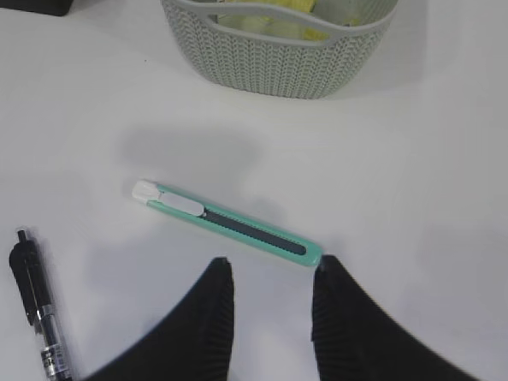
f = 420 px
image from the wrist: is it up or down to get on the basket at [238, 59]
up
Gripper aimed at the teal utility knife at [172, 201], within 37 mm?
Nope
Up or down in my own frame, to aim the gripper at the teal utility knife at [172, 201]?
down
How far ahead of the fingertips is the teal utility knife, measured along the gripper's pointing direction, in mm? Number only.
143
